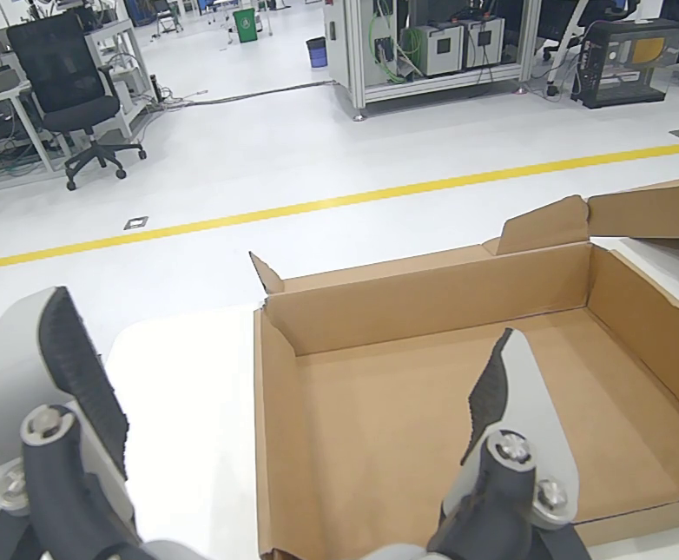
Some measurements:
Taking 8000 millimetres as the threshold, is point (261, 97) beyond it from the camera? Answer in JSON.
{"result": false}
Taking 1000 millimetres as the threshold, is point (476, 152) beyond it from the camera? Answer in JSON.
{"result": true}
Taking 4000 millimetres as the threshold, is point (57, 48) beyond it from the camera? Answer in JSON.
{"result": false}
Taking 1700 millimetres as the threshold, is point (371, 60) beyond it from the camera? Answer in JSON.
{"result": true}
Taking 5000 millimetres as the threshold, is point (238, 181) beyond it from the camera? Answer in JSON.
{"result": false}
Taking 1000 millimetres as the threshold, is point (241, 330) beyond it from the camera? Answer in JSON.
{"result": false}
